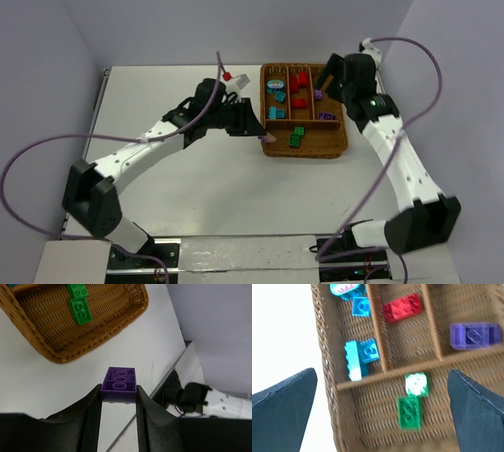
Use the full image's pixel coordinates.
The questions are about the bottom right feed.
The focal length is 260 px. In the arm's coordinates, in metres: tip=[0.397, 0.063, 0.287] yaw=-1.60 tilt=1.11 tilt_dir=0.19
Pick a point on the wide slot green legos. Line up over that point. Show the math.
Wide slot green legos: at (409, 412)
Spot straight below the gripper: (457, 386)
Error right in the picture: about -0.068 m
Error up in the picture: about -0.038 m
Picture right, in the arm's axes = (cos(yaw), sin(yaw)) = (cos(-1.60), sin(-1.60)) = (-0.029, -1.000)
Picture up, in the arm's axes = (-sin(yaw), cos(yaw)) = (1.000, -0.029)
Move = error right * picture right + error up * picture up = -0.068 * (-0.029, -1.000) + (-0.038) * (1.000, -0.029) = (-0.036, 0.069) m
New position = tip + move = (0.397, 0.063) + (-0.036, 0.069) = (0.361, 0.132) m
Length of the move = sqrt((-0.036)^2 + 0.069^2) = 0.078 m
Already lined up (within 0.02 m)? 0.078 >= 0.02, so no
